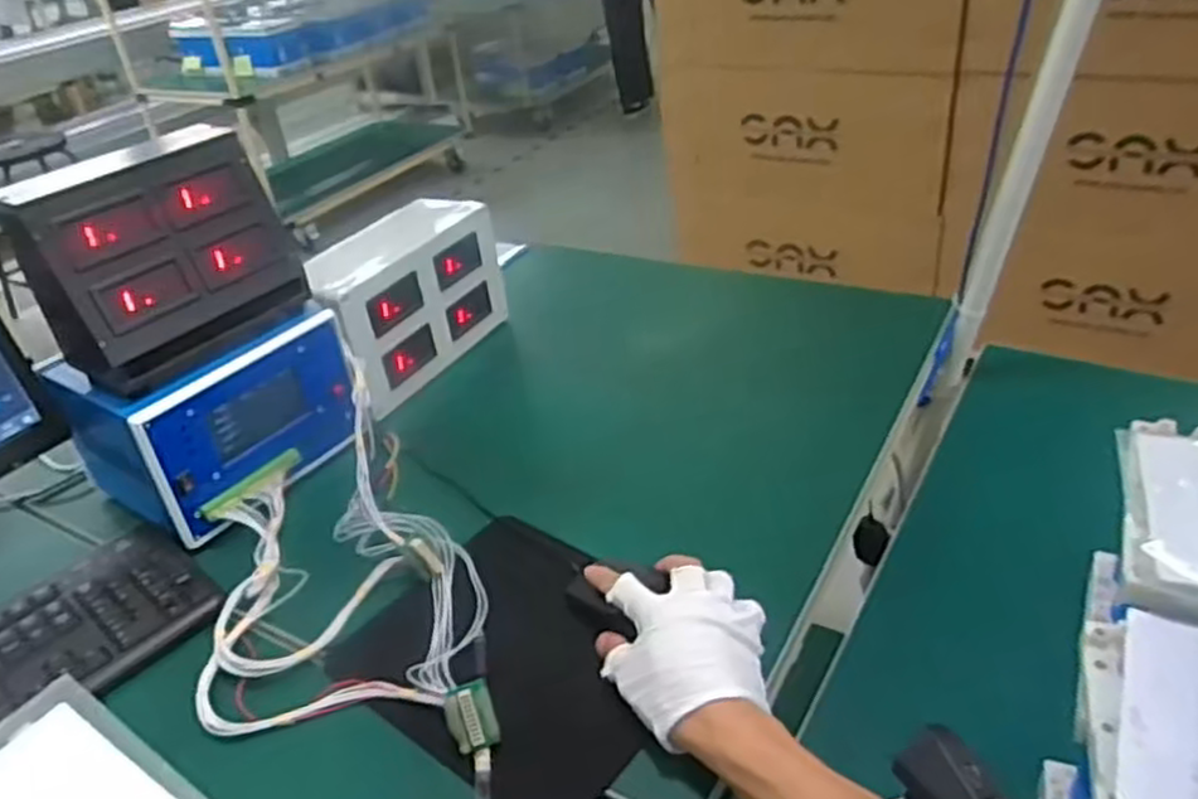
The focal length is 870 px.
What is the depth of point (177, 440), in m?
0.754
